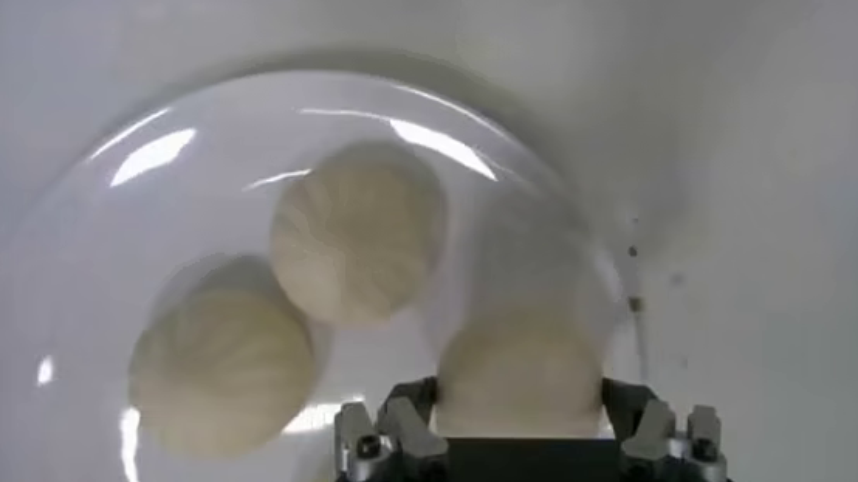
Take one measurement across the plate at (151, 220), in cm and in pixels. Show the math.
Physical span ≈ 21.1 cm
Opposite edges: (163, 107), (327, 450)
Apparent span = √((327 - 163)² + (450 - 107)²) = 380 px
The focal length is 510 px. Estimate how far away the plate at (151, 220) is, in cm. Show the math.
Distance from the camera = focal length · physical span / apparent span = 510 · 21.1 / 380 = 28.3 cm
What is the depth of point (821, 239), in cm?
34.1
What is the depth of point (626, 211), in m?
0.323
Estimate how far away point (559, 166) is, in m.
0.317
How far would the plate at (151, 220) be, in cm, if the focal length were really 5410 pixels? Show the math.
Distance from the camera = focal length · physical span / apparent span = 5410 · 21.1 / 380 = 300.4 cm
